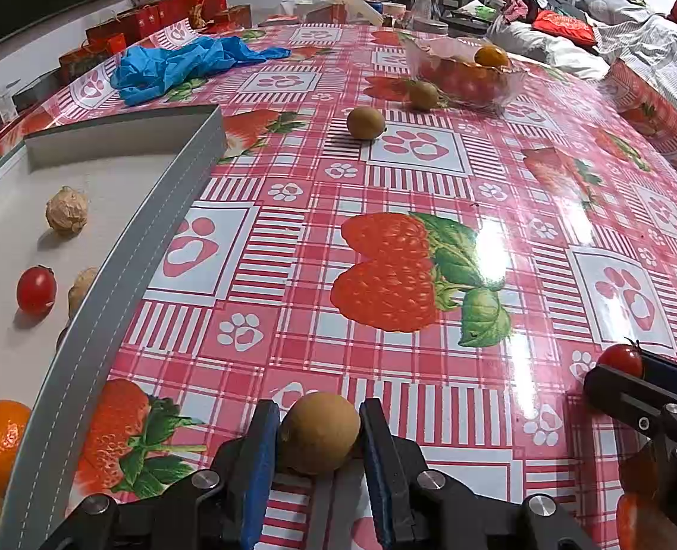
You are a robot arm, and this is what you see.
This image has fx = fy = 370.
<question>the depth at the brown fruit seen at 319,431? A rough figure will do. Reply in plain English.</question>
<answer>From where the picture was taken, the brown fruit seen at 319,431 is about 0.10 meters away.</answer>
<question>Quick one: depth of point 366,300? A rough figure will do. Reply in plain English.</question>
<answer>Along the camera's viewing axis, point 366,300 is 0.16 meters out.</answer>
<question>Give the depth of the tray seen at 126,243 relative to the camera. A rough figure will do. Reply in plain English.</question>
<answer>The camera sees the tray seen at 126,243 at a depth of 0.14 meters.</answer>
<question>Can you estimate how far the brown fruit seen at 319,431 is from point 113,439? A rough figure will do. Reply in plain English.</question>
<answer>The estimated distance from the brown fruit seen at 319,431 to point 113,439 is 0.08 meters.</answer>
